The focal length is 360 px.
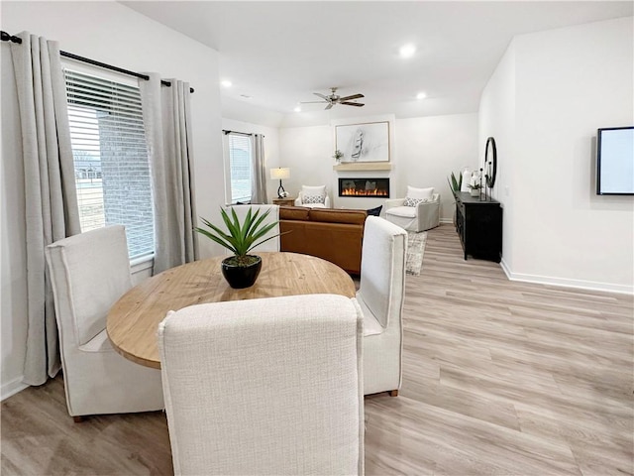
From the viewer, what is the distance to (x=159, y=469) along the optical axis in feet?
5.17

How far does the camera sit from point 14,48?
2.11 m

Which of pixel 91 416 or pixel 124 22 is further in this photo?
pixel 124 22

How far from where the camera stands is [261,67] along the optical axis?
4.64 metres

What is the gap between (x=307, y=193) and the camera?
28.6 ft

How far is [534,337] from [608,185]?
5.92ft

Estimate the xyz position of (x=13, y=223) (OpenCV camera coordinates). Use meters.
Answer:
(-1.86, -0.09, 2.19)

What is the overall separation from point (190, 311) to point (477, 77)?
5.88 meters

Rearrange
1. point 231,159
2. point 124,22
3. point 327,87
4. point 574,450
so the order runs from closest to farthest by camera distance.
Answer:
point 574,450, point 124,22, point 327,87, point 231,159

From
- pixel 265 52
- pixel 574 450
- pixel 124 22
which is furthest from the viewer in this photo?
pixel 265 52

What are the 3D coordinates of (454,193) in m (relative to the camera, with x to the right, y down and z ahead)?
(2.70, -0.87, 7.02)

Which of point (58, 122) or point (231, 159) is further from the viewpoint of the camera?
point (231, 159)

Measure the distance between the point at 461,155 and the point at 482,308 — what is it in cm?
542

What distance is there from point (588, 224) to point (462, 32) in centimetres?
230

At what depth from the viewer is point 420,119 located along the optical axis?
26.6 feet

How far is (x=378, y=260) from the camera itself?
1.95m

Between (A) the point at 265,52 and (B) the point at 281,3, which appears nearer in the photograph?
(B) the point at 281,3

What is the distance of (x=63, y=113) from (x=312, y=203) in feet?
21.0

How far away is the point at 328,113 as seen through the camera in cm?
834

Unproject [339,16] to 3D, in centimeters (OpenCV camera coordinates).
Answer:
(20, -194, 313)

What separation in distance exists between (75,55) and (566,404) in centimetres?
377

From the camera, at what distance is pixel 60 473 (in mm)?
1566

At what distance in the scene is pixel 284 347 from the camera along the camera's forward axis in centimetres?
80
